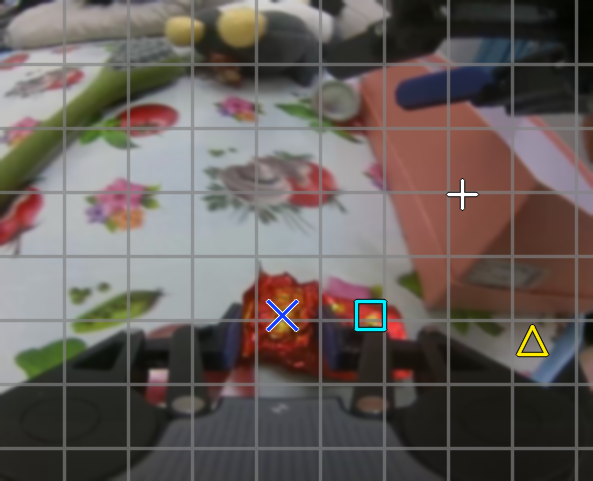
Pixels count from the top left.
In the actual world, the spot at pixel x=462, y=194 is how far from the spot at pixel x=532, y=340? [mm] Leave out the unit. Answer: 171
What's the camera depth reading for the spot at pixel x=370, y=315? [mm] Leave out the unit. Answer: 162
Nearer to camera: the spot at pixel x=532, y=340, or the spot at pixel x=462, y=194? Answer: spot at pixel x=462, y=194
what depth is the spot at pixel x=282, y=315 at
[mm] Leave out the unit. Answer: 145
